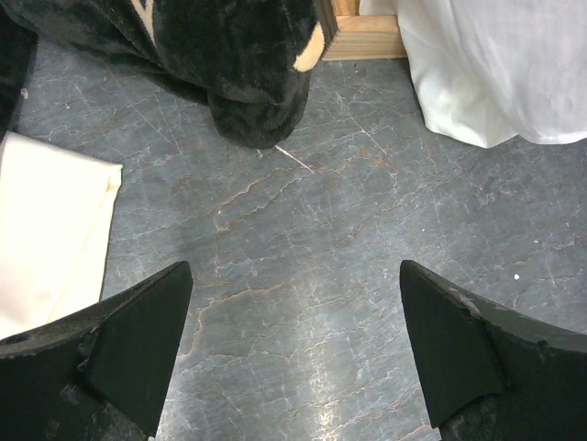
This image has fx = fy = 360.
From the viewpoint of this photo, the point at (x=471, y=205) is 41.5cm away.
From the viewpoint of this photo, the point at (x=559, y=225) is 44.9cm away.
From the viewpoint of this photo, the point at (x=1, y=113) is 28.2cm away.
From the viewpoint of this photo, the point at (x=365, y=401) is 34.8cm away.
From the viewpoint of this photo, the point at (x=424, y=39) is 34.5cm away.
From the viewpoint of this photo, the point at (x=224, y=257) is 33.0cm away.
